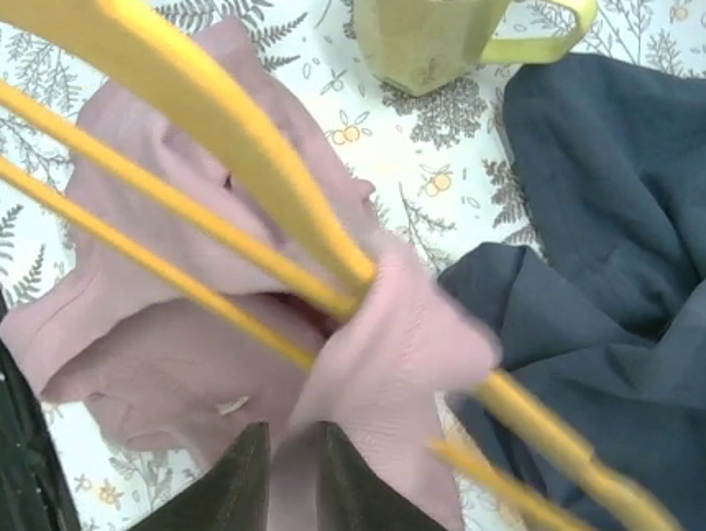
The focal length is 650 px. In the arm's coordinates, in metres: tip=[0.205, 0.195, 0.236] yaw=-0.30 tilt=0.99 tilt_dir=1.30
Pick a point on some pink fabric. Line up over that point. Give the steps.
Pink fabric: pixel (168, 377)
Going straight down, the gripper lands at: (315, 434)
Offset right in the picture: about -0.077 m
Offset up in the picture: about 0.030 m
Picture right, in the arm's axes = (cos(yaw), sin(yaw)) = (cos(-0.30), sin(-0.30)) = (0.955, -0.296)
Picture up, in the arm's axes = (-sin(yaw), cos(yaw)) = (0.296, 0.955)
Move = offset right * picture right + offset up * picture up = -0.077 * (0.955, -0.296) + 0.030 * (0.296, 0.955) = (-0.065, 0.051) m
New position = tip + move = (0.205, 0.195) + (-0.065, 0.051) = (0.140, 0.246) m
Distance to move = sqrt((-0.065)^2 + 0.051^2) = 0.083 m
Lined up to begin with (within 0.02 m)? 0.083 >= 0.02, so no
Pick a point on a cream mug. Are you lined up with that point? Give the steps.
Cream mug: pixel (430, 10)
Going straight down, the gripper lands at: (315, 434)
Offset right in the picture: about 0.054 m
Offset up in the picture: about 0.186 m
Picture right, in the arm's axes = (cos(yaw), sin(yaw)) = (cos(-0.30), sin(-0.30)) = (0.955, -0.296)
Picture up, in the arm's axes = (-sin(yaw), cos(yaw)) = (0.296, 0.955)
Move = offset right * picture right + offset up * picture up = 0.054 * (0.955, -0.296) + 0.186 * (0.296, 0.955) = (0.107, 0.162) m
New position = tip + move = (0.205, 0.195) + (0.107, 0.162) = (0.312, 0.357) m
Distance to move = sqrt(0.107^2 + 0.162^2) = 0.194 m
Lined up (within 0.02 m)? 0.194 >= 0.02, so no
